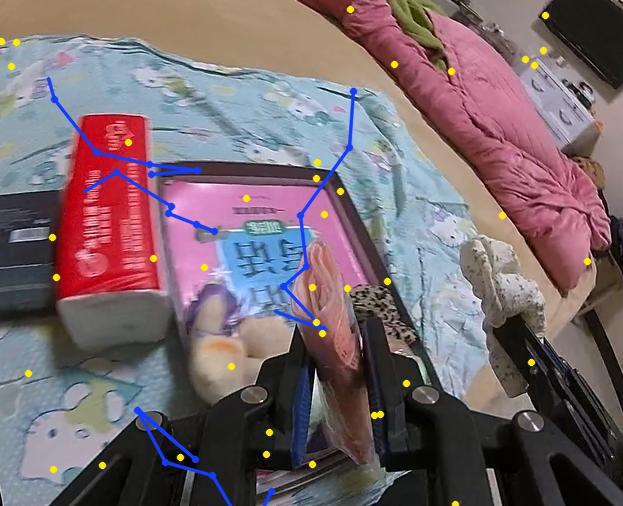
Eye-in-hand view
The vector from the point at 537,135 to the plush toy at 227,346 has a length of 98.6 cm.
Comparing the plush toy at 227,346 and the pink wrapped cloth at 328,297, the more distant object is the plush toy.
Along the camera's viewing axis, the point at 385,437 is 6.9 cm out.
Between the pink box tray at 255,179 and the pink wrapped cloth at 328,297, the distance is 30.8 cm.
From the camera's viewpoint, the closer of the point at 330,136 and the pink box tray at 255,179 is the pink box tray at 255,179.
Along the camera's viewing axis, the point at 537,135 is 79.2 cm out.
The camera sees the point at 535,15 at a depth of 163.2 cm.
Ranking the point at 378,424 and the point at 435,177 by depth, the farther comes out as the point at 435,177.
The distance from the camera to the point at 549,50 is 163.6 cm.
